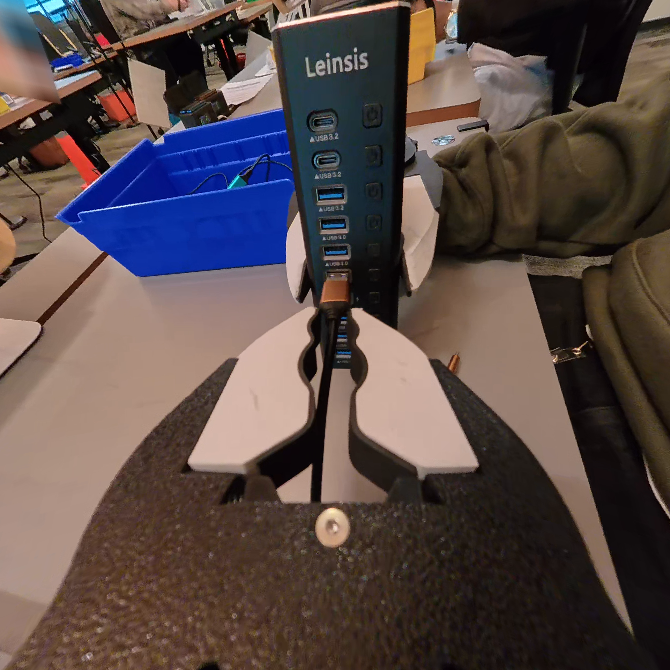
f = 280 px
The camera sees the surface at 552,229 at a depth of 26.7 cm.
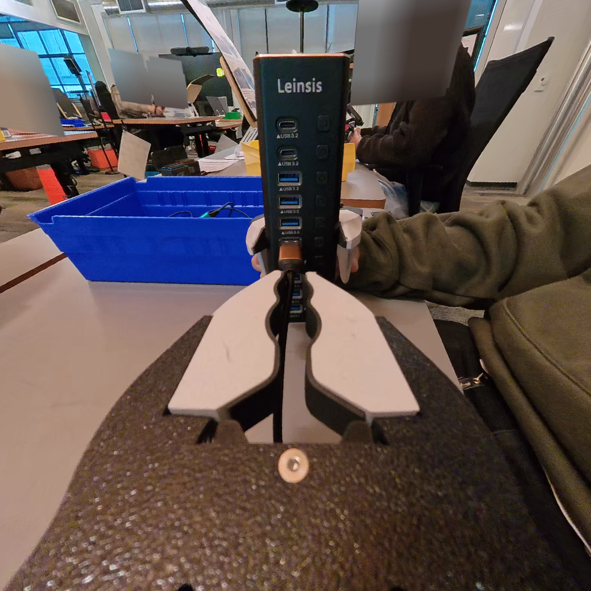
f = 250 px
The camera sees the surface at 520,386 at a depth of 21.3 cm.
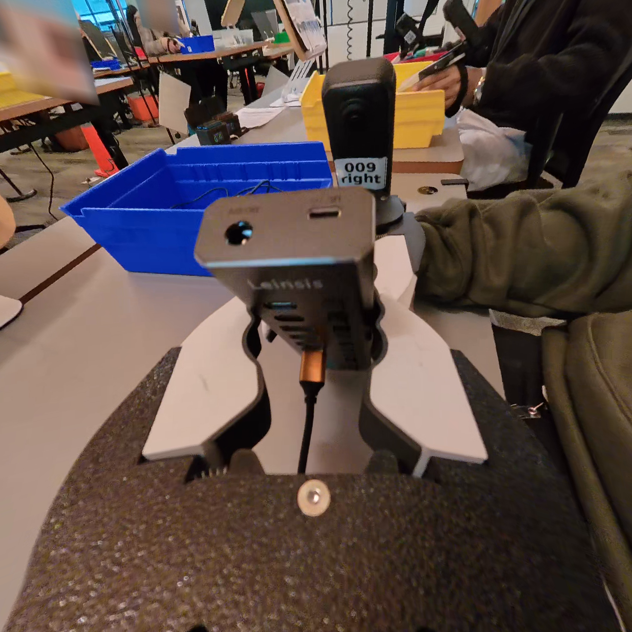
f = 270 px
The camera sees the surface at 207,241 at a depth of 7.5 cm.
